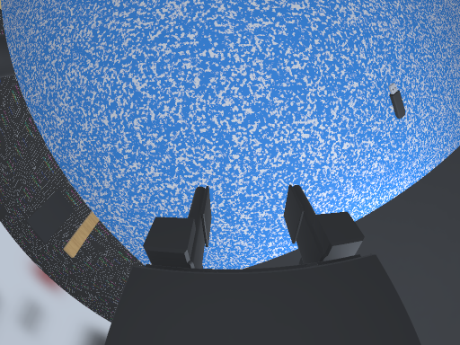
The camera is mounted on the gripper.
Along the tool axis, the plug sits beyond the tool tip by 11.2 cm.
Along the tool axis, point (x=155, y=116) sits beyond the tool tip by 11.3 cm.
Along the tool axis, point (x=384, y=128) sits beyond the tool tip by 12.0 cm.
Along the tool axis, point (x=295, y=117) sits beyond the tool tip by 11.7 cm.
Taken left-right from the claw, point (x=155, y=116) is located 9.3 cm to the left.
